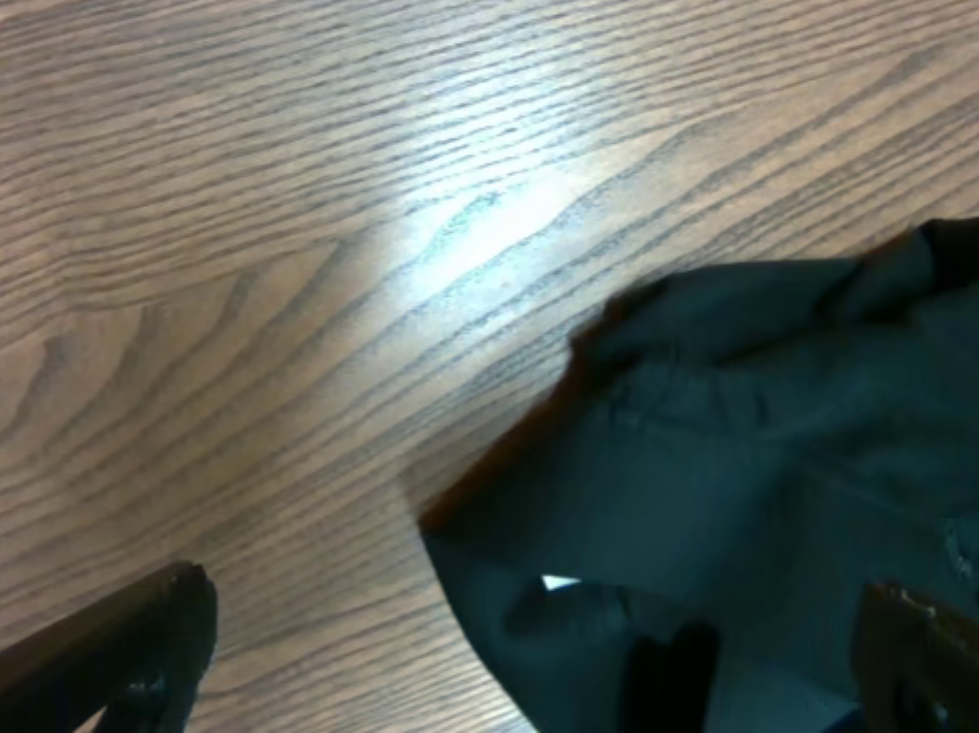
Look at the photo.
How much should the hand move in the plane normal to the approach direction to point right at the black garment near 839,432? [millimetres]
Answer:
right 115 millimetres, down 63 millimetres
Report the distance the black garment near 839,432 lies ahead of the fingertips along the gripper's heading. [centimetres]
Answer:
about 14.6 centimetres
